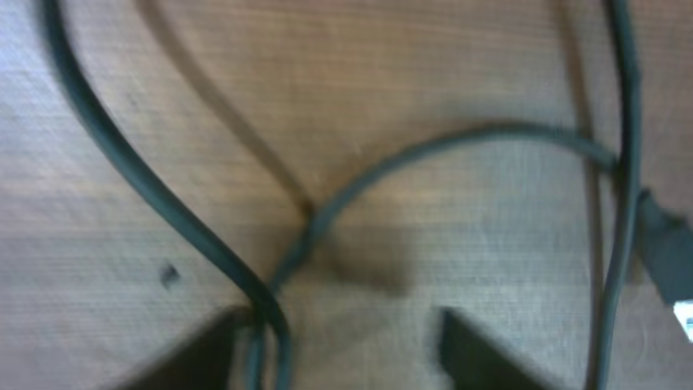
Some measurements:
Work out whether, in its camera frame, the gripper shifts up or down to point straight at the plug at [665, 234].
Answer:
Up
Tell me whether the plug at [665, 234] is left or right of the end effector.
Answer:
Right
